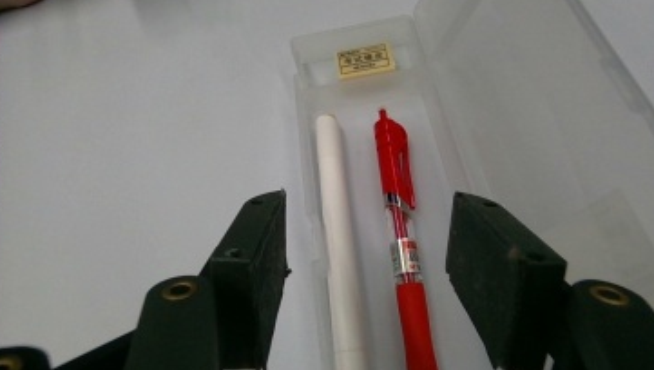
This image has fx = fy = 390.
Q1. From the camera, how far is the red pen at (404, 274)? [metres]
A1. 0.160 m.

Q2. How far does the red pen at (404, 274) sit from the spot at pixel (138, 164)? [metres]
A2. 0.164 m.

Q3. Could you estimate how far the spot at pixel (323, 283) is from the camera? [metres]
A3. 0.176 m.

Q4. checking depth order, the spot at pixel (138, 164) or the spot at pixel (548, 102) nearer the camera?
A4. The spot at pixel (548, 102).

Q5. depth from camera for the spot at pixel (345, 19)
[metres]
A5. 0.262 m.

Q6. Need depth of the spot at pixel (462, 234) from the camera. [metres]
A6. 0.092 m.

Q7. If I'm looking through this camera, how far away is the spot at pixel (513, 153)? [metres]
A7. 0.159 m.

Q8. How far does the spot at pixel (111, 126) sit from the spot at pixel (323, 283)? [metres]
A8. 0.171 m.

